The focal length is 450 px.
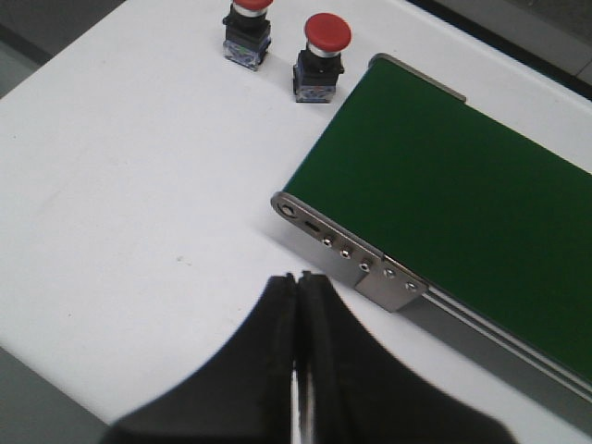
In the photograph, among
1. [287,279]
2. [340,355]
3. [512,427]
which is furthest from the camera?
[512,427]

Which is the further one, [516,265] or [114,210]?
[114,210]

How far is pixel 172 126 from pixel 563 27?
0.388 meters

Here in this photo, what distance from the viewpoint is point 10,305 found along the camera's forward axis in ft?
0.992

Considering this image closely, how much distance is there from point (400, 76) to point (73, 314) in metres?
0.294

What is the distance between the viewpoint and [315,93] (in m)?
0.408

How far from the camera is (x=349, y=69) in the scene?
0.444 metres

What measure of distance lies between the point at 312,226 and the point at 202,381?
23.4 centimetres

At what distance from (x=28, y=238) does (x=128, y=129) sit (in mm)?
113

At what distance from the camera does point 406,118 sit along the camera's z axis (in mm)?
341

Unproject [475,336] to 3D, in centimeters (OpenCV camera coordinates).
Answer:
(13.7, 10.3, 34.9)

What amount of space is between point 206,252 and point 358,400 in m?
0.287

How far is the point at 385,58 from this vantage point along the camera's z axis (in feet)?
1.189

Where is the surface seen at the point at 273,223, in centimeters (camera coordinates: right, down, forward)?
(-1.9, 1.7, 36.1)

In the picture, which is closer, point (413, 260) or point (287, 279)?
point (287, 279)

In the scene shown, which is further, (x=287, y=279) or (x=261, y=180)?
(x=261, y=180)

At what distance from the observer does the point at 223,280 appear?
334mm

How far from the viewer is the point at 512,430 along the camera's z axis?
0.324 meters

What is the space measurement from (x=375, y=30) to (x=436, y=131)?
18.6 cm

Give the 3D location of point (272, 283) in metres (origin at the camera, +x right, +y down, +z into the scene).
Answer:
(-0.006, 0.021, 0.116)

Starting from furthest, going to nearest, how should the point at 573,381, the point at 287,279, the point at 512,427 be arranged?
the point at 512,427 > the point at 573,381 > the point at 287,279

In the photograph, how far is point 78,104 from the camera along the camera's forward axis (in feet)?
1.244

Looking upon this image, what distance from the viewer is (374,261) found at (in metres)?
0.293
